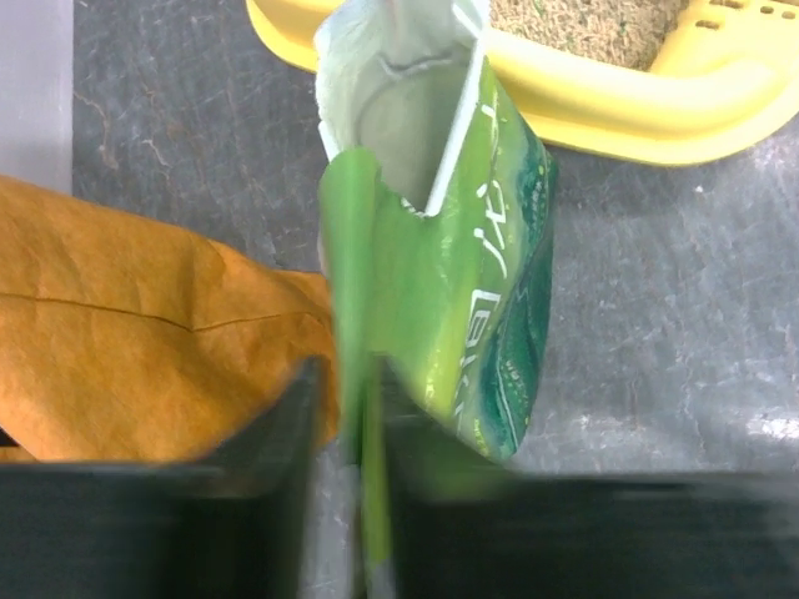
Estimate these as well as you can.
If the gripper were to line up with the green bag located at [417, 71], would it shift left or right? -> Right, as far as I can tell.
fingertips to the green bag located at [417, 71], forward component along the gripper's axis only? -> Roughly 10.2 centimetres.
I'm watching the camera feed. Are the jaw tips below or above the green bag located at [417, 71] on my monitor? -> The jaw tips appear below the green bag located at [417, 71] in the photo.
